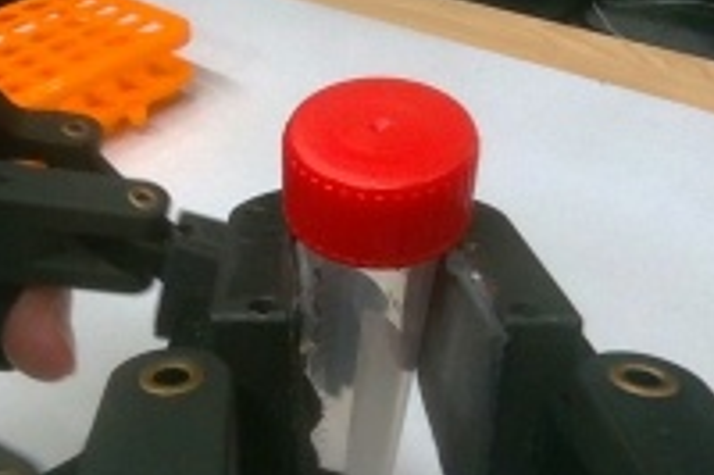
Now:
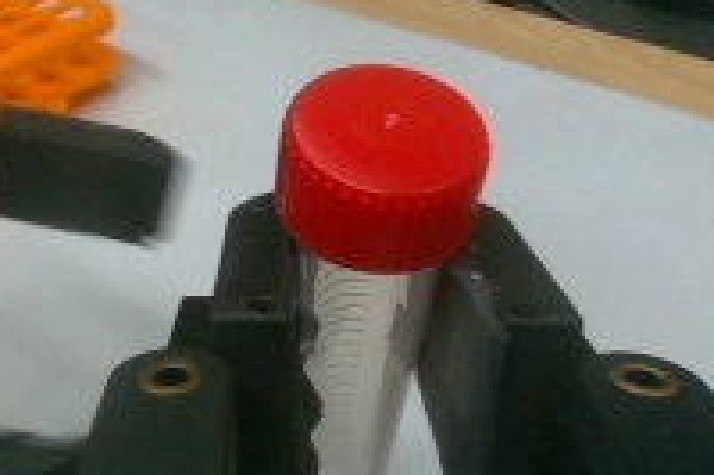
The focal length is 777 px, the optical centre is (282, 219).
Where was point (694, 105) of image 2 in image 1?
out of view
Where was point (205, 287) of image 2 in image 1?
hidden
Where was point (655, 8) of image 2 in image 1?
out of view
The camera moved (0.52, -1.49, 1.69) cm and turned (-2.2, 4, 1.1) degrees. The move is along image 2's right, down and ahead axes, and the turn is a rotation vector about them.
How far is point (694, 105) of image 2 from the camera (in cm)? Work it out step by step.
Match in image 1: out of view, so can't triangulate
Depth ≈ 43.0 cm
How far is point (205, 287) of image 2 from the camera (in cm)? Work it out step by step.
Match in image 1: hidden, so can't triangulate
Depth ≈ 32.0 cm
